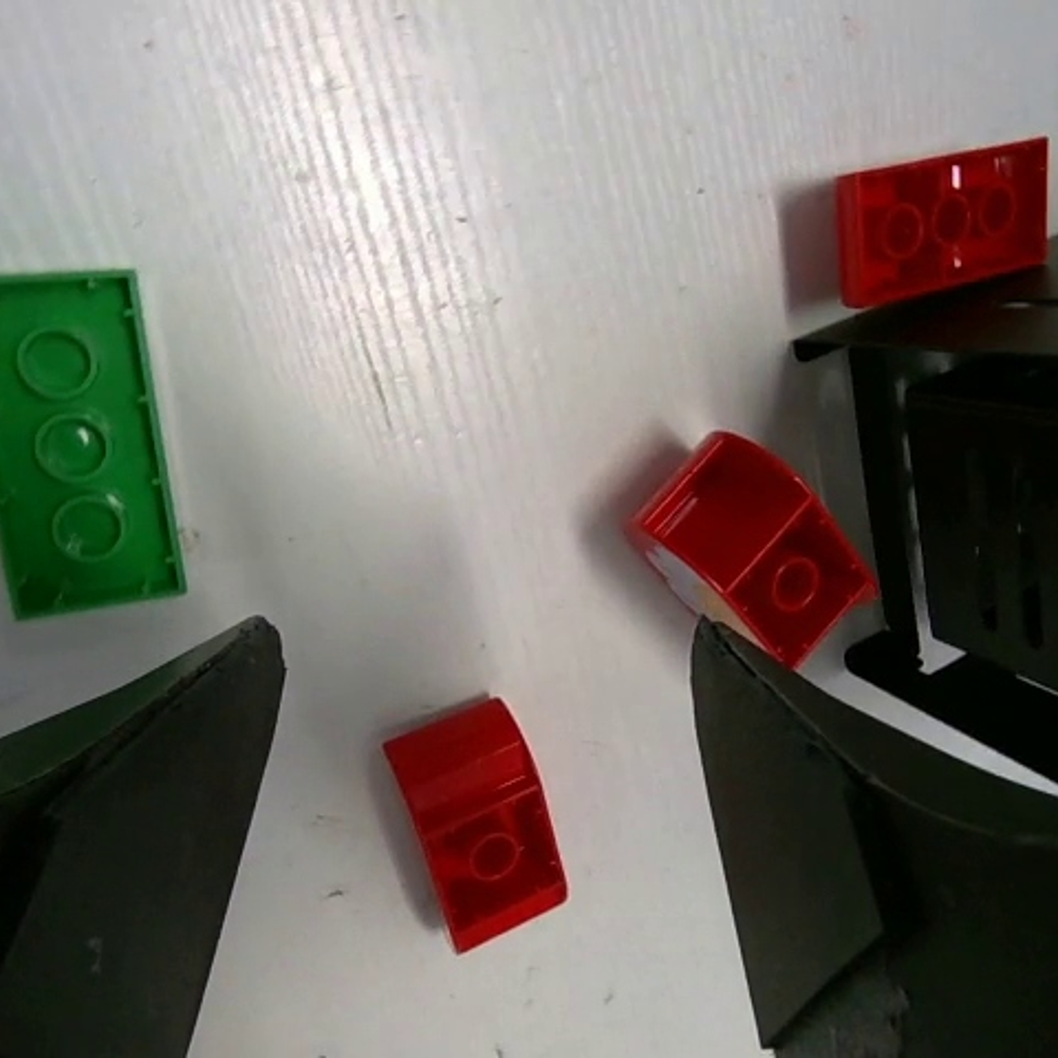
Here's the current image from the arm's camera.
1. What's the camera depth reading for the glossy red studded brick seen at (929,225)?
Looking through the camera, the glossy red studded brick seen at (929,225) is about 0.212 meters away.
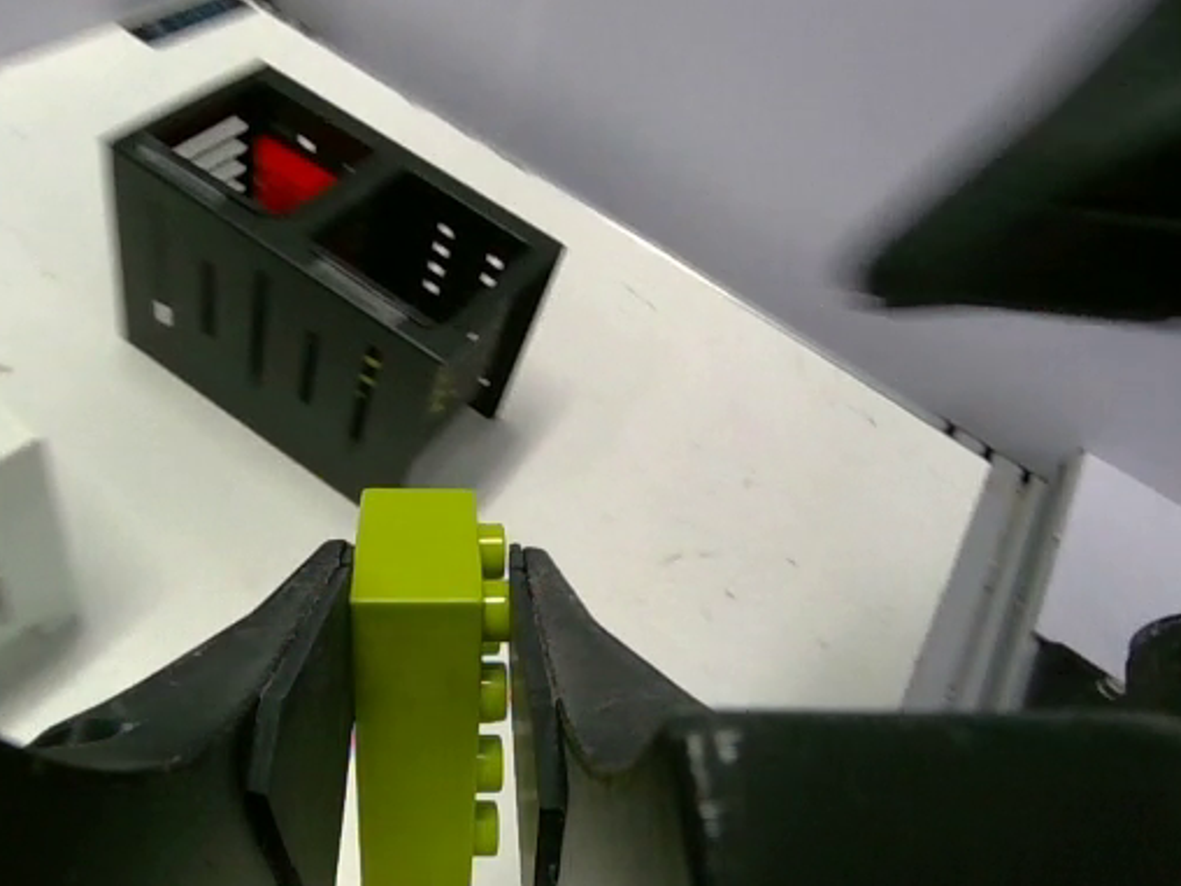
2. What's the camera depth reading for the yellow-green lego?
Looking through the camera, the yellow-green lego is about 0.130 meters away.
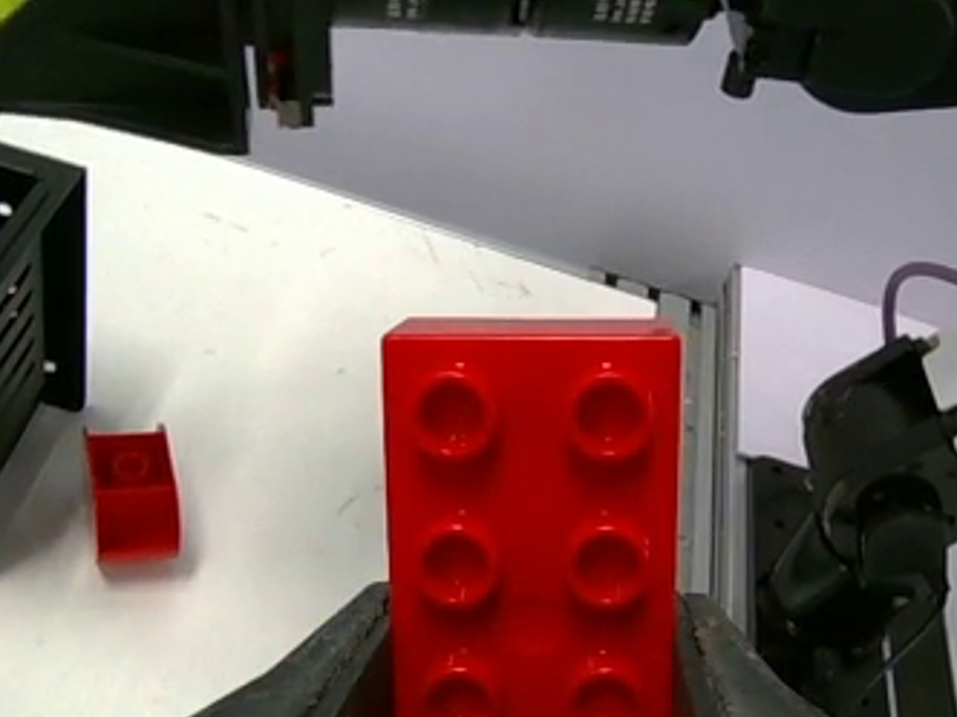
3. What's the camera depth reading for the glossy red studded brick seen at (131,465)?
Looking through the camera, the glossy red studded brick seen at (131,465) is about 0.459 meters away.
